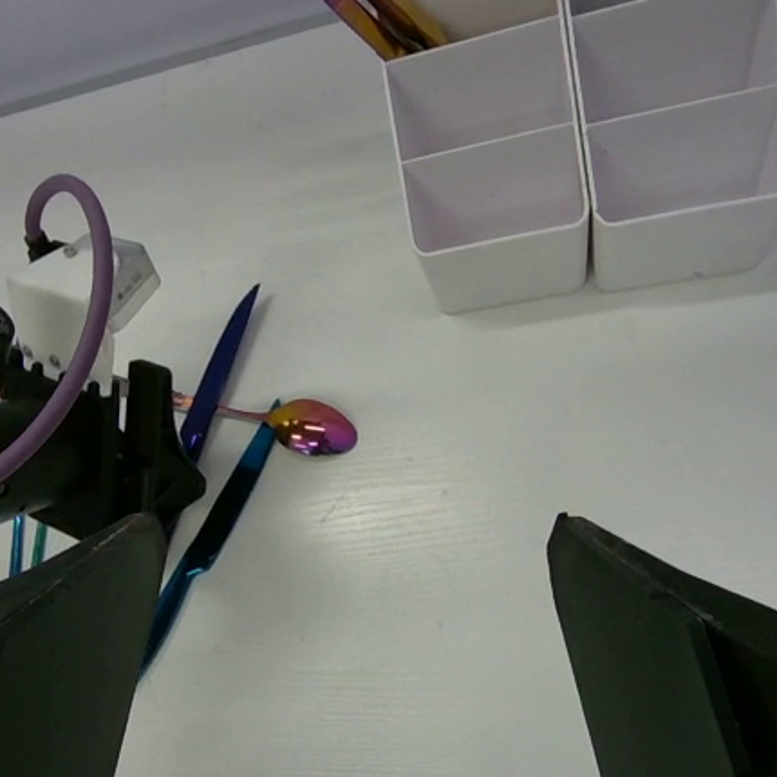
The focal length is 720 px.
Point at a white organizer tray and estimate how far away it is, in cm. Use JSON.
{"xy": [485, 112], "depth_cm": 41.3}
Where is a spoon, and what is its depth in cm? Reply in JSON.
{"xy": [311, 429], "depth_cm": 43.5}
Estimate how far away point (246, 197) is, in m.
0.530
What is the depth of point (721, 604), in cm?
9.2
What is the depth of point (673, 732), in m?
0.090
